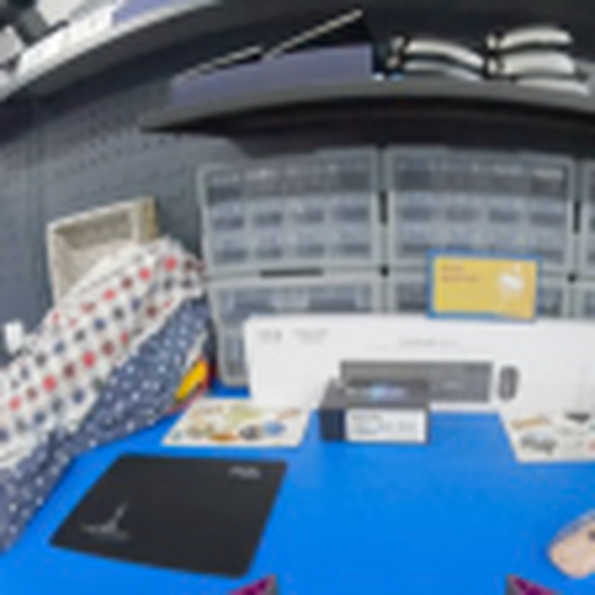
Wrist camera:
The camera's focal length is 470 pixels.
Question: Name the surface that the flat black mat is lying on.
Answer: It is lying on a bright blue desktop.

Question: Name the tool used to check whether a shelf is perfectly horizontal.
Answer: A spirit level

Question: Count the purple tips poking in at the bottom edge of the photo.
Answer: There are two purple tips.

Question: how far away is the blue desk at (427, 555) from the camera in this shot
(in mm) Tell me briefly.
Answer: Depth: 372 mm.

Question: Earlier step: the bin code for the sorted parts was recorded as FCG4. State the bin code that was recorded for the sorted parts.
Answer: FCG4

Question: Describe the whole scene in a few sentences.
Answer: A bright blue work surface holds a flat black mat, a small dark box, some printed cards and a long white box picturing a keyboard and mouse. Dotted fabric is bunched up on the left. Behind are clear-fronted drawer units, with a dark shelf above them.

